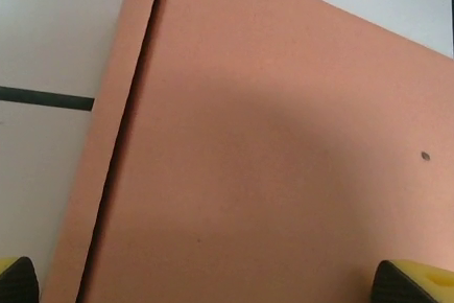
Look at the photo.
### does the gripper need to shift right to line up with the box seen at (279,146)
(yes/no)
Yes

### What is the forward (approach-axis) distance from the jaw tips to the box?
1.4 cm

